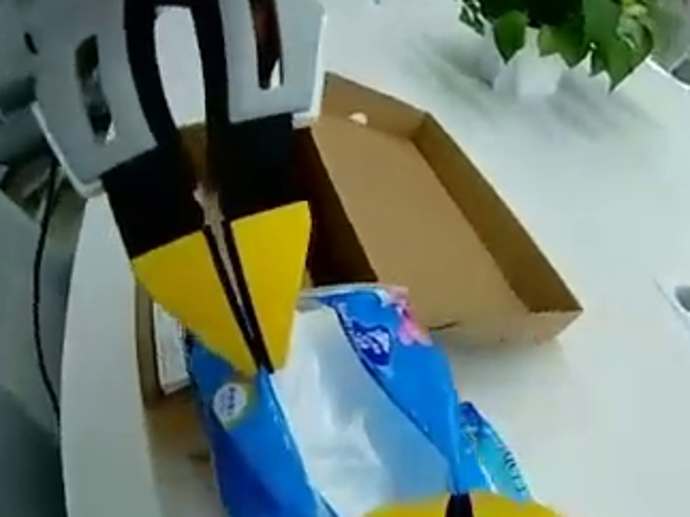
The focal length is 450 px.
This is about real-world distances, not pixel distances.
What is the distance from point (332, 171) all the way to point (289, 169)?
247 mm

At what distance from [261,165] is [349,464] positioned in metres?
0.087

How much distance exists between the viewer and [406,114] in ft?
1.609

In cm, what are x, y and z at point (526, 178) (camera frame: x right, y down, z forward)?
(20.9, -9.8, 49.4)

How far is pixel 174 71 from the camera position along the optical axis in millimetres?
764

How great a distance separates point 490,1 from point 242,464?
64.0cm

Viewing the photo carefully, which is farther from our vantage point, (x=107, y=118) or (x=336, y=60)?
(x=336, y=60)

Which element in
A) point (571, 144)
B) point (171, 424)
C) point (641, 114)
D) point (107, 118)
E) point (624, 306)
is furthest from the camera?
point (641, 114)

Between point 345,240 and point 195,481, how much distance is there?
0.666ft

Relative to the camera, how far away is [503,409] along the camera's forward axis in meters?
0.301

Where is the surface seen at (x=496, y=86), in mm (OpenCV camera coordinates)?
(232, -286, 667)

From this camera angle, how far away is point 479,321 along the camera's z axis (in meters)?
0.241

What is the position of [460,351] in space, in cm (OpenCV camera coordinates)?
(8.9, 7.2, 33.7)

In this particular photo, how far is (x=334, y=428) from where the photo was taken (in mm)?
132

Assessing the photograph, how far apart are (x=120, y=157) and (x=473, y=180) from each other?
0.375 meters

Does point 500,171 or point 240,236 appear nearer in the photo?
point 240,236

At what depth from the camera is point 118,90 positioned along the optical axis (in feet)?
0.304

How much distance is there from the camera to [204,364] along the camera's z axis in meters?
0.132

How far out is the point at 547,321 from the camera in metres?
0.288

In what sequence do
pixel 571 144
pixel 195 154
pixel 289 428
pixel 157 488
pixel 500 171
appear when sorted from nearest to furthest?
pixel 289 428 < pixel 157 488 < pixel 195 154 < pixel 500 171 < pixel 571 144

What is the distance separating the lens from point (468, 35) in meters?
0.870

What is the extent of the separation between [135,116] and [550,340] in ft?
1.117

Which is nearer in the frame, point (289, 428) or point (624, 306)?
point (289, 428)
